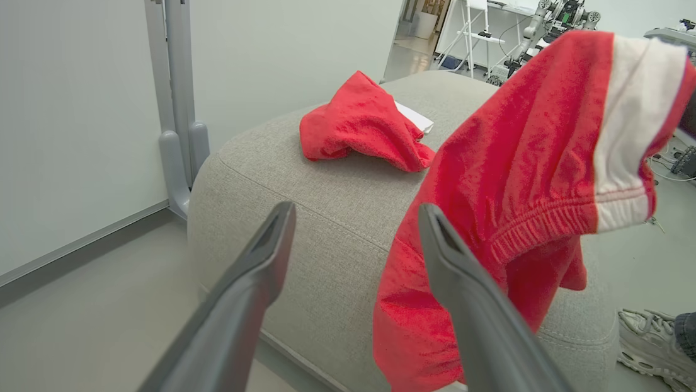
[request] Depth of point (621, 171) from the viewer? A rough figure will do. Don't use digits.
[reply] One hundred thirty-two millimetres.
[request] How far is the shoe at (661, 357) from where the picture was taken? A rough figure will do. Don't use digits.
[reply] Six hundred twenty millimetres.
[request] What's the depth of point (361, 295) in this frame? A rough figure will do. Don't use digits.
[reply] Three hundred thirteen millimetres.
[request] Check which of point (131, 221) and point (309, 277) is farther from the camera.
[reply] Point (131, 221).
